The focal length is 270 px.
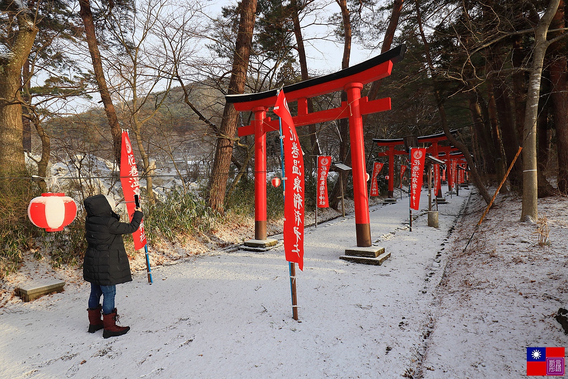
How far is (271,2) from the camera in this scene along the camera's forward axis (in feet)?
34.7

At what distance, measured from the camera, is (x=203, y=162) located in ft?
35.2

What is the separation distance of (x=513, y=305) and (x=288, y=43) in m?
10.4

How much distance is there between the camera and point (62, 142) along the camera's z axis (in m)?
6.73

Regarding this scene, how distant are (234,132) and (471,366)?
7497 millimetres

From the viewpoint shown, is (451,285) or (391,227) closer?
(451,285)

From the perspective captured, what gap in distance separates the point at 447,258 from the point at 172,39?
9040mm

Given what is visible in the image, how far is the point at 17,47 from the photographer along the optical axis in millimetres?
6113

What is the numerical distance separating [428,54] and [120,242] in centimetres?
975

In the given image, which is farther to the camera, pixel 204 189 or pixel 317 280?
pixel 204 189

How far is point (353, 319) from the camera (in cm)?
326

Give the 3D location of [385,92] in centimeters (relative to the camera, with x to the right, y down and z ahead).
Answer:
(562, -538, 1527)

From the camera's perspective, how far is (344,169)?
1027cm

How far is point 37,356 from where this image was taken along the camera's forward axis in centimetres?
271

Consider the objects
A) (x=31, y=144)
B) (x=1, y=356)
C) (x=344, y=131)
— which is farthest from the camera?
(x=344, y=131)

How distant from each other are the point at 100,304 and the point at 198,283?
1.58 m

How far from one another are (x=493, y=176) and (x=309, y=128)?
12926 millimetres

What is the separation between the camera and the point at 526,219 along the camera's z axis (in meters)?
6.21

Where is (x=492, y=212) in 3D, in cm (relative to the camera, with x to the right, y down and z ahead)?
(662, 74, 871)

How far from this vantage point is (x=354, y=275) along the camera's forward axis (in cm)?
475

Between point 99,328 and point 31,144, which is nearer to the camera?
point 99,328

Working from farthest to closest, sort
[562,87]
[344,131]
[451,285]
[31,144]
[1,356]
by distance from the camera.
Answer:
[344,131], [31,144], [562,87], [451,285], [1,356]

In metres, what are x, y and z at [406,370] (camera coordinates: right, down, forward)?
(1.07, 1.58, 2.41)
